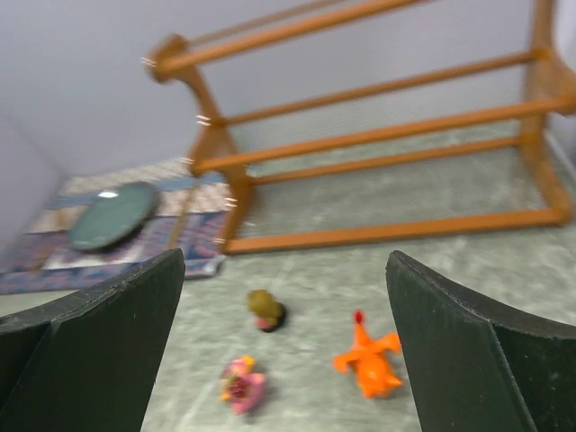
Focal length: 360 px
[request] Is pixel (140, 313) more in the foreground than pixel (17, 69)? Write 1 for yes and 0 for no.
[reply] 1
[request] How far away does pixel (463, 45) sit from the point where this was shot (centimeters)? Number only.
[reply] 65.0
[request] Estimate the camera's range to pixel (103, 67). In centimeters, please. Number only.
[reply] 77.4
